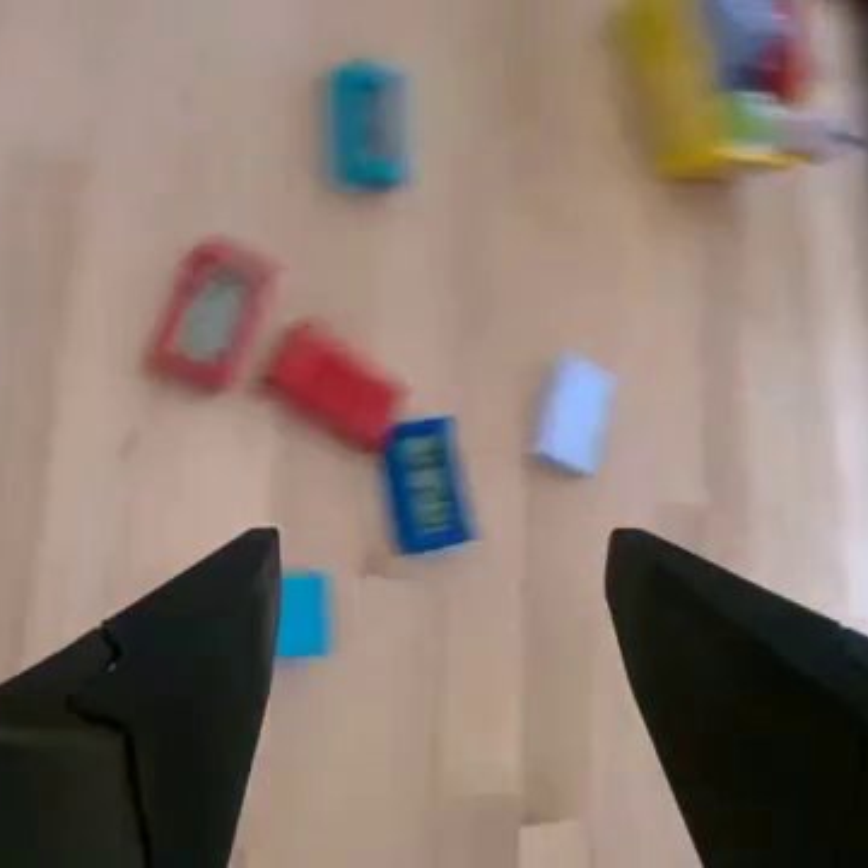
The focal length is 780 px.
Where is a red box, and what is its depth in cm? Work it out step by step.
Position in the image: (218, 305)
Edge pixels: (185, 382), (237, 247)
Size in pixels = sqrt((237 - 185)^2 + (382 - 247)^2) = 145 px
True size ≈ 6.6 cm
Distance from the camera = focal length * true size / size in pixels = 780 * 6.6 / 145 = 35.5 cm
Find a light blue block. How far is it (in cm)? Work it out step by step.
Position in the image: (582, 389)
Edge pixels: (562, 470), (589, 362)
Size in pixels = sqrt((589 - 562)^2 + (470 - 362)^2) = 111 px
True size ≈ 6.3 cm
Distance from the camera = focal length * true size / size in pixels = 780 * 6.3 / 111 = 44.3 cm
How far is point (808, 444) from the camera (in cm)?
53.9
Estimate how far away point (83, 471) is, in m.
0.310
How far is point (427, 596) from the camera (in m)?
0.375
